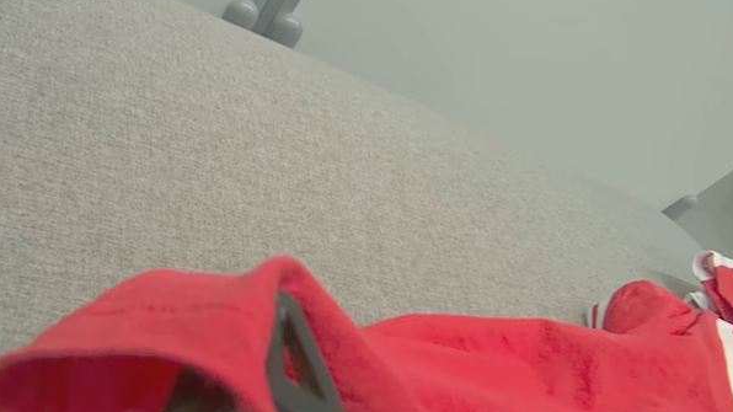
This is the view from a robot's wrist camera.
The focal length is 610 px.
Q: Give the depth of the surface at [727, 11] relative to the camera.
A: 871 mm, roughly.
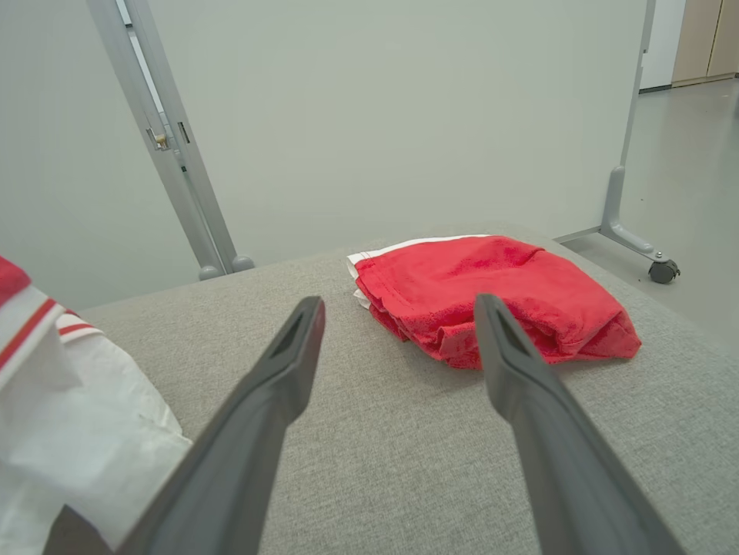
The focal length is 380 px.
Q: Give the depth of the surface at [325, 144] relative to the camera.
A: 659 mm, roughly.
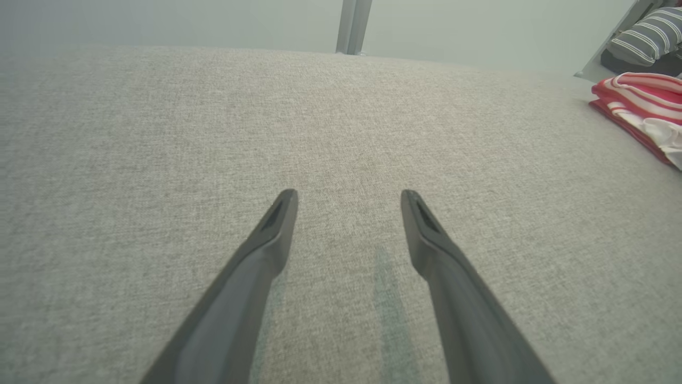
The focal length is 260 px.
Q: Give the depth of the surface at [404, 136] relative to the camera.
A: 184 mm, roughly.
